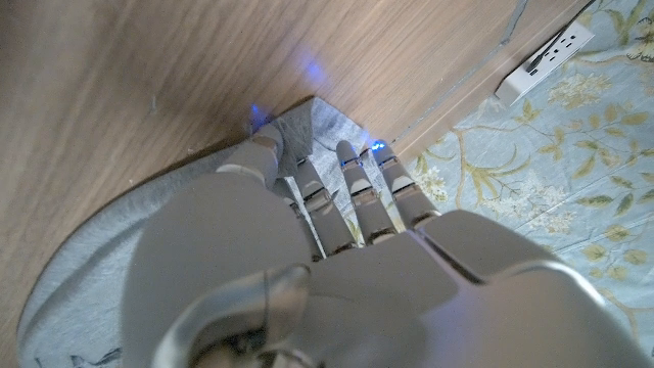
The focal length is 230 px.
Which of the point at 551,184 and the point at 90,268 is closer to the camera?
the point at 90,268

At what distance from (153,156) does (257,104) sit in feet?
0.202

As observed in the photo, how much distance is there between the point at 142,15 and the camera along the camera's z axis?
0.252 ft

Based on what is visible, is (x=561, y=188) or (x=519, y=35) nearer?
(x=519, y=35)

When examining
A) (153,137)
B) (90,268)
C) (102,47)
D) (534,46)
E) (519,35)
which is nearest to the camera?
(102,47)

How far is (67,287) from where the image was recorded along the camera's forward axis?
149 mm

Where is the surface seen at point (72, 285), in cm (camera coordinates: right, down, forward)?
(-16.3, 5.8, 14.9)

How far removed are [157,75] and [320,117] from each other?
105 mm

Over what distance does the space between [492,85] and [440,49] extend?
13.38 inches

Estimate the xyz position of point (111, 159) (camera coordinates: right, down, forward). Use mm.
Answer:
(-101, -13, 110)

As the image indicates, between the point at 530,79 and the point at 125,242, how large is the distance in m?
0.660

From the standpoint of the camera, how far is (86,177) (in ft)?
0.357

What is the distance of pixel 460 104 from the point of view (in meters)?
0.436

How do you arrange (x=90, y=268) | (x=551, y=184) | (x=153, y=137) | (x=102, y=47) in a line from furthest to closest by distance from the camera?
(x=551, y=184) > (x=90, y=268) > (x=153, y=137) > (x=102, y=47)

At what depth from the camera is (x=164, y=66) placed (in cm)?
9.2

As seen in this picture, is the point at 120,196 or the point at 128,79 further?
the point at 120,196

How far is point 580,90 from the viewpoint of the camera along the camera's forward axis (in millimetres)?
474

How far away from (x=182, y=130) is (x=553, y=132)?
68.2 centimetres

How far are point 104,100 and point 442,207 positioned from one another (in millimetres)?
621

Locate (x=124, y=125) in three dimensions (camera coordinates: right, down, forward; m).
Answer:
(-0.087, -0.026, 0.100)

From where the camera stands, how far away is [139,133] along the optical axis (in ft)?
0.352

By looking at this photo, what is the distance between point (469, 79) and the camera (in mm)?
347

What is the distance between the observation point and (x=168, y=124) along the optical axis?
11.2 cm
